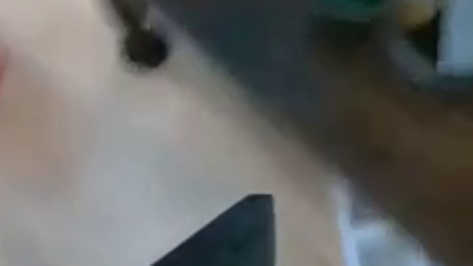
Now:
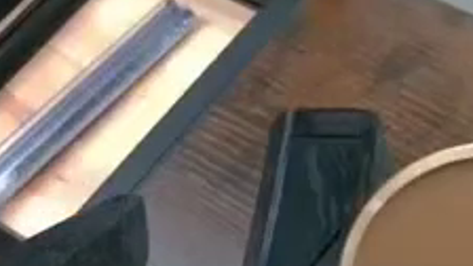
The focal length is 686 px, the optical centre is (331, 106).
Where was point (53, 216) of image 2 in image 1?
out of view
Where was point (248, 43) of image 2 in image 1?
out of view
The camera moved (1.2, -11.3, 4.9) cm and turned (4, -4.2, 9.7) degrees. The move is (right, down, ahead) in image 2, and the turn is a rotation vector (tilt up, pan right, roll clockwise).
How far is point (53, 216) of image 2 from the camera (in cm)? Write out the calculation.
Same point in image 1: out of view, so can't triangulate
Depth by eye ≈ 42.8 cm
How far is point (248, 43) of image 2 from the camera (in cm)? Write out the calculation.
Same point in image 1: out of view, so can't triangulate
Depth by eye ≈ 31.7 cm
